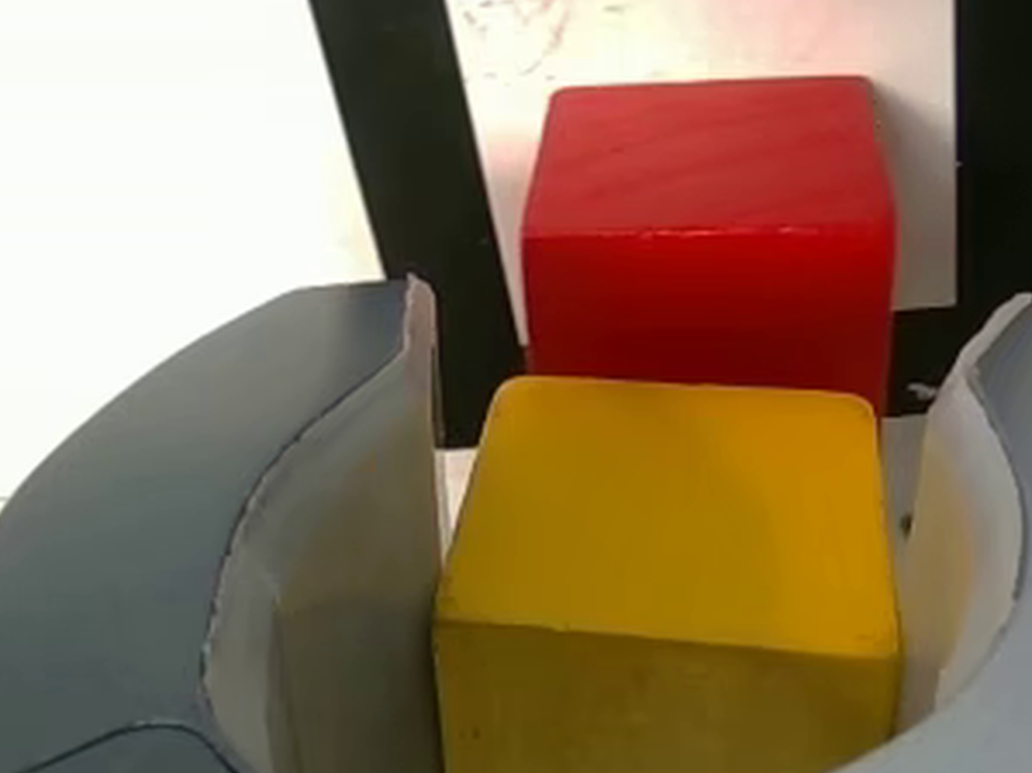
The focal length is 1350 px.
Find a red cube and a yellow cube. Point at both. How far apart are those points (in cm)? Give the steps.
Red cube: at (709, 236), depth ~ 14.2 cm
Yellow cube: at (664, 591), depth ~ 11.6 cm
Difference in the image plane ~ 3.5 cm
Depth difference = 14.2 - 11.6 = 2.6 cm
Straight-line distance = sqrt(difference in the image plane**2 + depth difference**2) = sqrt(3.5**2 + 2.6**2) = 4.4 cm
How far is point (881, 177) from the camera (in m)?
0.146
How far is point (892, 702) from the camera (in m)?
0.110
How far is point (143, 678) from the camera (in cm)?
7.8
